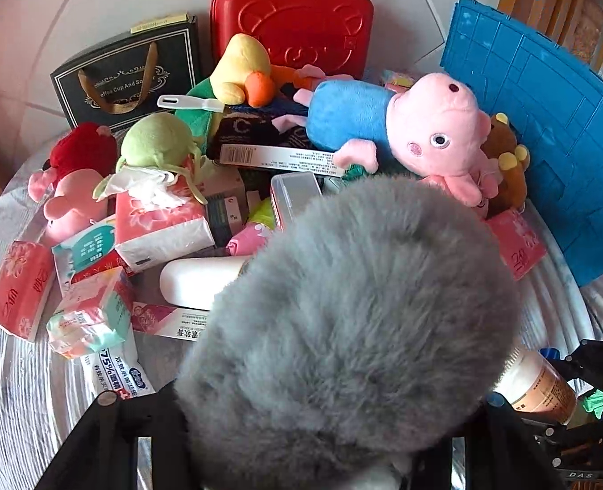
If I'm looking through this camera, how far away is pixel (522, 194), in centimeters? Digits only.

29.5

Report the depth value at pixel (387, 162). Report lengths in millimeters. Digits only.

245

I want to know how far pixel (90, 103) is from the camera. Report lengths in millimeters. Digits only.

338

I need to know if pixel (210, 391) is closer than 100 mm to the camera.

yes

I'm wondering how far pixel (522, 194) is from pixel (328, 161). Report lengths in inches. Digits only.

11.6

